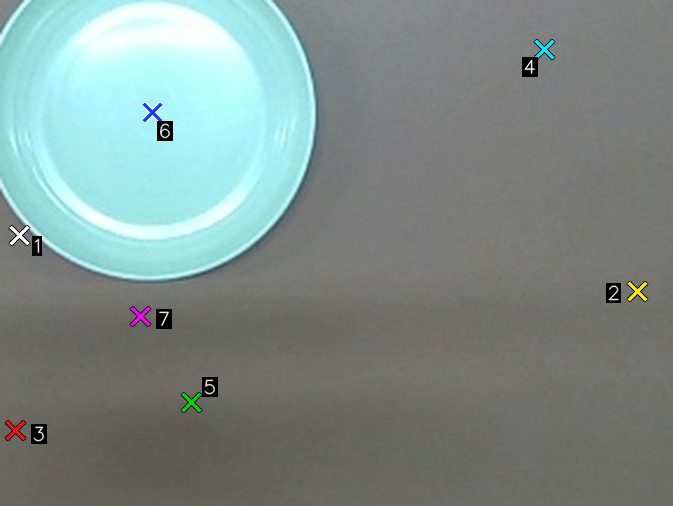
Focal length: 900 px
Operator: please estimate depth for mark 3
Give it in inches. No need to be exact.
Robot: The distance from the camera to mark 3 is 22 in.
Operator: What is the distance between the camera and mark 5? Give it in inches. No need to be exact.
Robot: The estimated depth of mark 5 from the camera is 23 in.
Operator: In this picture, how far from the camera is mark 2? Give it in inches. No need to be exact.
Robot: The scene depth at mark 2 is 23 in.
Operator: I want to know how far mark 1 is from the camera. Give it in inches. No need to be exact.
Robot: The z-distance from the camera to mark 1 is 22 in.
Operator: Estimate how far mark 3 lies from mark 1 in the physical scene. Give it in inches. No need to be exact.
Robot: Mark 3 lies at a distance from mark 1 of about 5 in.
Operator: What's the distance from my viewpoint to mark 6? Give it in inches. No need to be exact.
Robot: The camera is separated from mark 6 by 21 in.
